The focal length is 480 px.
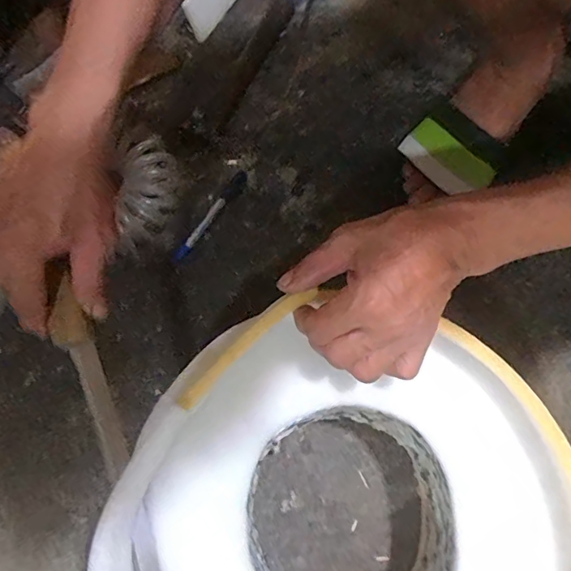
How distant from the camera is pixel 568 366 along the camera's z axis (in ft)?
1.58

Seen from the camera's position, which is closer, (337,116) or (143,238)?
(143,238)

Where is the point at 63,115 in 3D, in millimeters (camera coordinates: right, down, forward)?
(-138, -106, 300)

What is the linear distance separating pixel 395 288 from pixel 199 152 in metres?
0.35

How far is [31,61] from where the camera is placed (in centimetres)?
58.8

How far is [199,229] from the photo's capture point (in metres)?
0.52

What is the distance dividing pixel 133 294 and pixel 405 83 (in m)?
0.41

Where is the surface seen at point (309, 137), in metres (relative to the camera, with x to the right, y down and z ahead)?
(0.029, -0.178, 0.578)

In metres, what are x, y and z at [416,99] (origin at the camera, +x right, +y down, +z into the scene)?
(0.161, -0.229, 0.592)

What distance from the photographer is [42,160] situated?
299 mm

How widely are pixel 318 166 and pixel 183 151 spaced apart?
156 mm

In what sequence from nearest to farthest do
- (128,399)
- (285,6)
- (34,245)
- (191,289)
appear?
(34,245)
(128,399)
(191,289)
(285,6)

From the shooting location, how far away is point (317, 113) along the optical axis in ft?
1.93

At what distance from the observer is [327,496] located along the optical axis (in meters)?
0.44

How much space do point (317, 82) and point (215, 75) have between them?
127 mm

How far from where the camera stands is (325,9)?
0.66 meters

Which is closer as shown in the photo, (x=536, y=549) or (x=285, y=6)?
(x=536, y=549)

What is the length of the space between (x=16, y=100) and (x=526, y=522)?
521 millimetres

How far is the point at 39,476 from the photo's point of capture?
44.1 centimetres

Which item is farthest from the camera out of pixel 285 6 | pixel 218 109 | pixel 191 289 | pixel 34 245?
pixel 285 6

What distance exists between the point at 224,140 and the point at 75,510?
410 mm

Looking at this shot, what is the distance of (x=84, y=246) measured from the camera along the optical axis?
32.9cm

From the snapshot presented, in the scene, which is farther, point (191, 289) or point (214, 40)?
point (214, 40)
